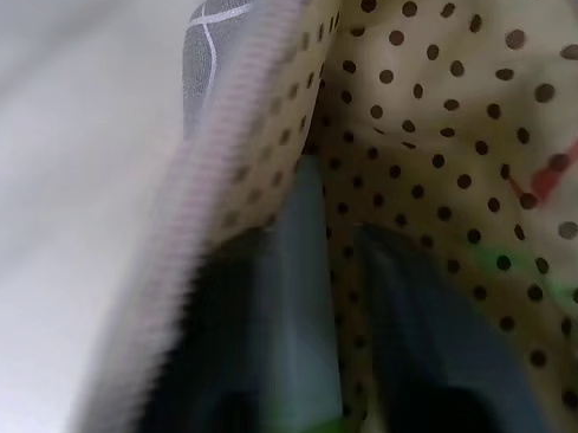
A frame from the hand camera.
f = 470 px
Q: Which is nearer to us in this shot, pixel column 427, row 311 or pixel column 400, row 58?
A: pixel column 427, row 311
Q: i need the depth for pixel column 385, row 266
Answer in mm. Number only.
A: 76
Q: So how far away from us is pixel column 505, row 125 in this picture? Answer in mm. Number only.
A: 103
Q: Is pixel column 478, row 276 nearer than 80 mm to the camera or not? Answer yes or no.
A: no
